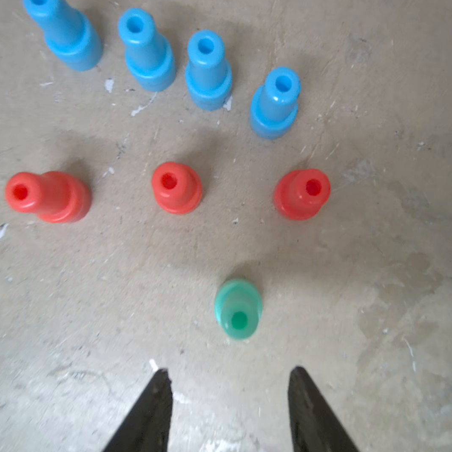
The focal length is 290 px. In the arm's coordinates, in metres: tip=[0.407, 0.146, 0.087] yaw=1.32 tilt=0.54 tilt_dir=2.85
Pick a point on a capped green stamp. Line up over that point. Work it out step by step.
Capped green stamp: at (237, 309)
Going straight down, the gripper lands at: (226, 324)
Error right in the picture ≈ 0.004 m
Error up in the picture ≈ 0.017 m
Picture right, in the arm's axes = (cos(yaw), sin(yaw)) = (cos(1.32), sin(1.32)) = (0.248, 0.969)
Picture up, in the arm's axes = (-sin(yaw), cos(yaw)) = (-0.969, 0.248)
Move = error right × picture right + error up × picture up = 0.004 × (0.248, 0.969) + 0.017 × (-0.969, 0.248) = (-0.015, 0.008) m
New position = tip + move = (0.407, 0.146) + (-0.015, 0.008) = (0.392, 0.154) m
Length of the move = √((-0.015)² + 0.008²) = 0.017 m
Lined up before moving (within 0.02 m)? 0.017 < 0.02, so yes
